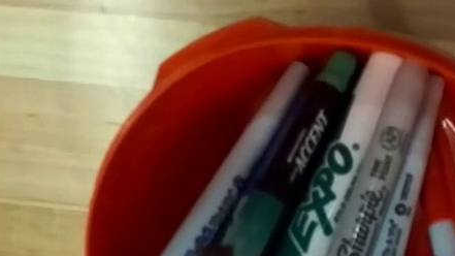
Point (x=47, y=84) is 0.0 cm above the table.
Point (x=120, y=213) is 6.9 cm above the table.
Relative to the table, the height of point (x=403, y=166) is 4.4 cm.
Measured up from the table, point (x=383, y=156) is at 4.8 cm.
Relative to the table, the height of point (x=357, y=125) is 3.9 cm.
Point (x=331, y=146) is 3.8 cm above the table.
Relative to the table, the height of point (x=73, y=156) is 0.0 cm.
